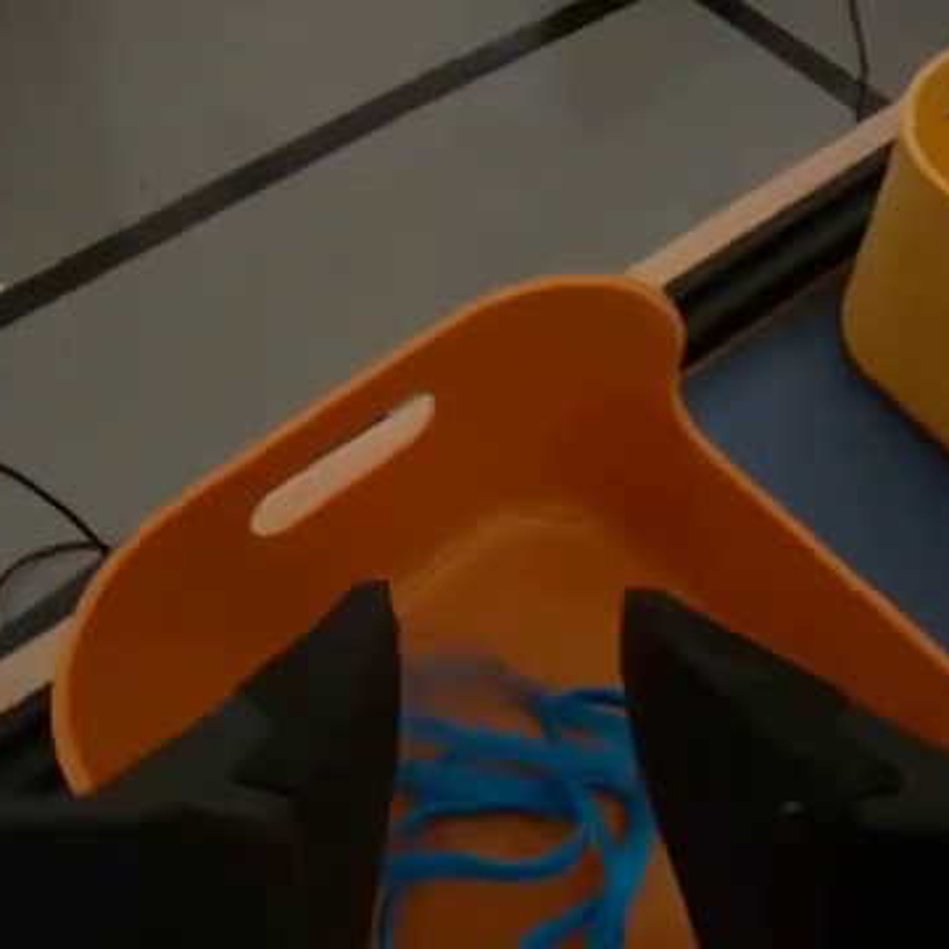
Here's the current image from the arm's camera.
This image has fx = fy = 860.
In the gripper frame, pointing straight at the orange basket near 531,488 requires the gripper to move down.
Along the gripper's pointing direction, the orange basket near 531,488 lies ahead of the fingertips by 0.120 metres.
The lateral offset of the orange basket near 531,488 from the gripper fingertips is 0.014 metres right.
